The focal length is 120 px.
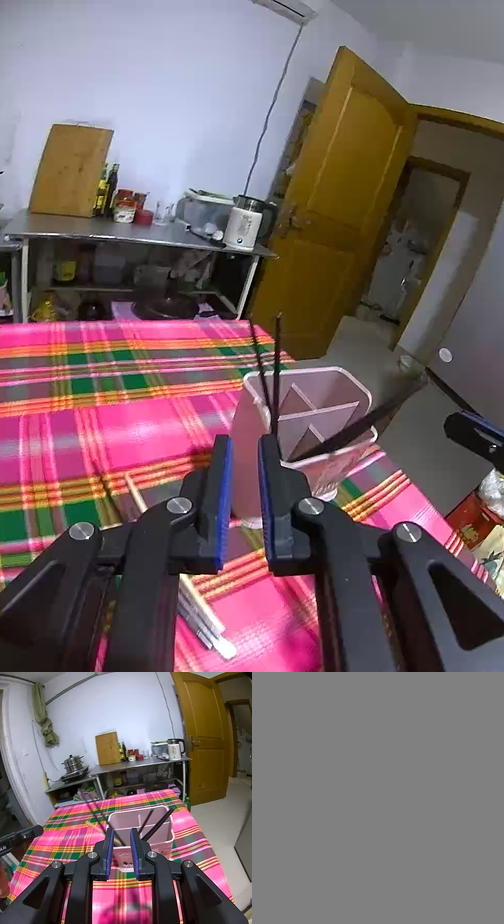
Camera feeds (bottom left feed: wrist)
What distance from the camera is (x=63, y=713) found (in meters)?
1.274

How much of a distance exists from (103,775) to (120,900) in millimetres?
1481

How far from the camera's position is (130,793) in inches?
69.07

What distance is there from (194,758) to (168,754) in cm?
36.0

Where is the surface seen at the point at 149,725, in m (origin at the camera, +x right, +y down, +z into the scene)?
(0.330, -1.008, 1.422)

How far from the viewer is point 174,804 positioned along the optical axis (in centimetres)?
53.5

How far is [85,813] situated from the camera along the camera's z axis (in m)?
0.610

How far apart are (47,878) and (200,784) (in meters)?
1.770

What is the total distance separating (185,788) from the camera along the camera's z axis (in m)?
1.385

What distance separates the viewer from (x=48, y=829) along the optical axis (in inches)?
20.82

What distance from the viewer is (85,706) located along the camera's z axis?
1.272m

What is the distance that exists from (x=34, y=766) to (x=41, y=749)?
30.5 centimetres

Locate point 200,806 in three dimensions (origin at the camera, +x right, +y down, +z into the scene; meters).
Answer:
(1.106, 0.118, 1.530)

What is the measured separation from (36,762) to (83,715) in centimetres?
92.4

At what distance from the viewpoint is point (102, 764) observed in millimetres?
1628

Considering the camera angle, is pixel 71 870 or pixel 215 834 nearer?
pixel 71 870

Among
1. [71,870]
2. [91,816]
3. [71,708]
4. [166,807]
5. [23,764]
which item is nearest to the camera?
[71,870]

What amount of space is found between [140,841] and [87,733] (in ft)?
5.797

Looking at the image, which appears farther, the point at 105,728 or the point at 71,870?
the point at 105,728

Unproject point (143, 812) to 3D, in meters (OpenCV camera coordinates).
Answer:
(0.048, 0.038, 0.311)

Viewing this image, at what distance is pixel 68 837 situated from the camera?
45.9cm

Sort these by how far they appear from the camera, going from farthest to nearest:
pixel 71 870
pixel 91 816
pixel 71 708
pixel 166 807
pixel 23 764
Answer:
pixel 71 708
pixel 23 764
pixel 91 816
pixel 166 807
pixel 71 870
